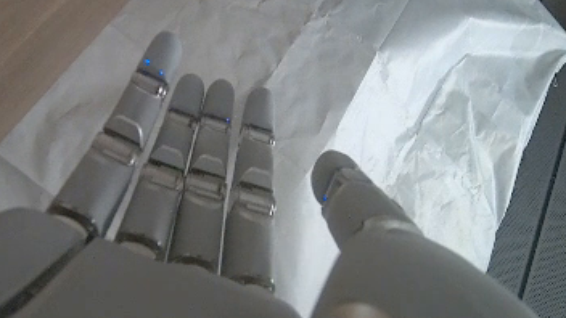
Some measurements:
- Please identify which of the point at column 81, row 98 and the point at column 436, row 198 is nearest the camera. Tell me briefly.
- The point at column 81, row 98 is in front.
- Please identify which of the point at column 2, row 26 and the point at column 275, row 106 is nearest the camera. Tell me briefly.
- The point at column 2, row 26 is in front.
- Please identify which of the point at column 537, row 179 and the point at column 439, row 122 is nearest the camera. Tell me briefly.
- The point at column 439, row 122 is in front.
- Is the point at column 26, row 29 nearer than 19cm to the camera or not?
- nope
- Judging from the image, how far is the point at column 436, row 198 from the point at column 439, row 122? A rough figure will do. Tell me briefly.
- My estimate is 16cm.
